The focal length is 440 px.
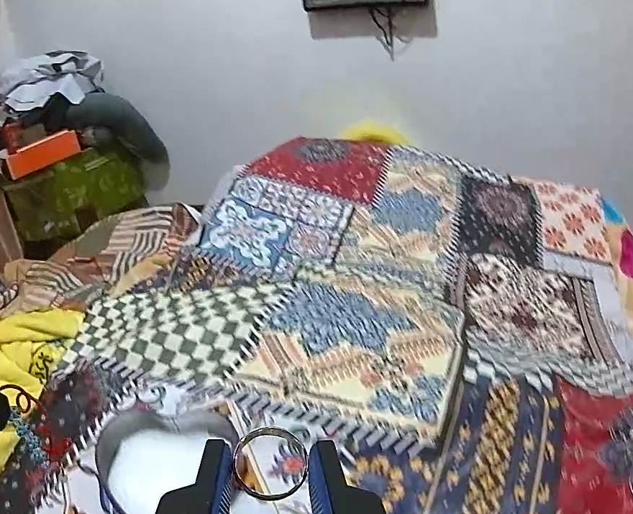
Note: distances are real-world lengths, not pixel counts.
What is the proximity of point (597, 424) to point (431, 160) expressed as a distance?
617 mm

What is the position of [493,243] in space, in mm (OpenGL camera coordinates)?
(266, 29, -634)

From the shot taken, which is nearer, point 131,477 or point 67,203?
point 131,477

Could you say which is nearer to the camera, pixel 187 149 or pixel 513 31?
pixel 513 31

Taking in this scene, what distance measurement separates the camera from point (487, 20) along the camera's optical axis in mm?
1158

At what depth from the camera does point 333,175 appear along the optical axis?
77.0 cm

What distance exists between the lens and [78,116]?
140.9 cm

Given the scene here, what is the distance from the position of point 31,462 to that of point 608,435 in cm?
45.8

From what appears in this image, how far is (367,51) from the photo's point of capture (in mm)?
1337

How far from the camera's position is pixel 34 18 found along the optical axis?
1.57 m

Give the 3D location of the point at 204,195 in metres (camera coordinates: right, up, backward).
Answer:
(-0.453, 0.262, -1.792)

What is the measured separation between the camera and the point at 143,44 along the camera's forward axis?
1.53m

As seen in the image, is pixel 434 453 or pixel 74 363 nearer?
pixel 434 453

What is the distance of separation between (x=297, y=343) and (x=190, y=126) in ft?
4.92

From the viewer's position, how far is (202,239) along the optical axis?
656 millimetres

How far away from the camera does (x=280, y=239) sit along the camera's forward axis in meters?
0.68

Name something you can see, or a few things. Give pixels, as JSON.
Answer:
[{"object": "silver ring", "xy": [270, 492]}]

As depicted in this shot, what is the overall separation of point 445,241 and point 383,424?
1.371 feet
